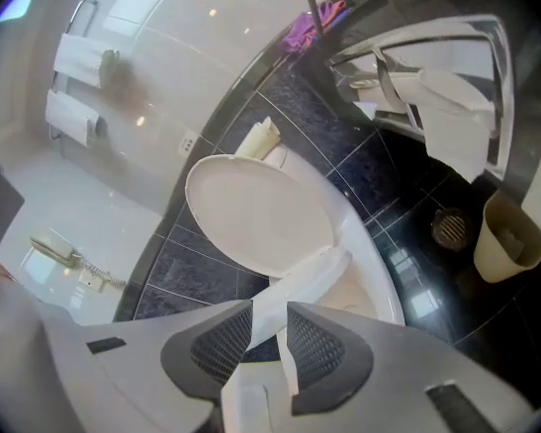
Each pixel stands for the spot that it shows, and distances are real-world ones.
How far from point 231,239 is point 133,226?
0.49m

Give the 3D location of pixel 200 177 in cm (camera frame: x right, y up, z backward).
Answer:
(-18.8, 10.6, -37.4)

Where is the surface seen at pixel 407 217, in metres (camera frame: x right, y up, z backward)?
(0.683, 0.003, -0.589)

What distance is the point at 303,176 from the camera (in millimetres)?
408

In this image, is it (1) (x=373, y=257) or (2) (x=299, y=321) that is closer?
(2) (x=299, y=321)

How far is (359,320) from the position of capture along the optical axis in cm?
6.3

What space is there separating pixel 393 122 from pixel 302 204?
0.27m

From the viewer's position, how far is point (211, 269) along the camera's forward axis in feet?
2.26

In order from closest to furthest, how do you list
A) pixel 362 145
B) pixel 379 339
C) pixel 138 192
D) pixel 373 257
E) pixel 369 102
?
pixel 379 339
pixel 369 102
pixel 373 257
pixel 362 145
pixel 138 192

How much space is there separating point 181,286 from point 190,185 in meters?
0.43

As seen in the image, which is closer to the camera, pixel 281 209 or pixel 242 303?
pixel 242 303

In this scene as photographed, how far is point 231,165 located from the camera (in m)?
0.35

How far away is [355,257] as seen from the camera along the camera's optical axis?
1.204 ft

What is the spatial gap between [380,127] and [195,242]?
2.812 ft

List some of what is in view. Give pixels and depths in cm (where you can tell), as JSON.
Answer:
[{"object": "beige plastic waste bin", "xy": [506, 235]}, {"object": "oval white toilet lid", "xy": [258, 210], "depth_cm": 41.1}]

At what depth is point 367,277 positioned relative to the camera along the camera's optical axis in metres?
0.31

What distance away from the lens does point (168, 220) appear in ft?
2.22

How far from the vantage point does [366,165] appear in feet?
1.86
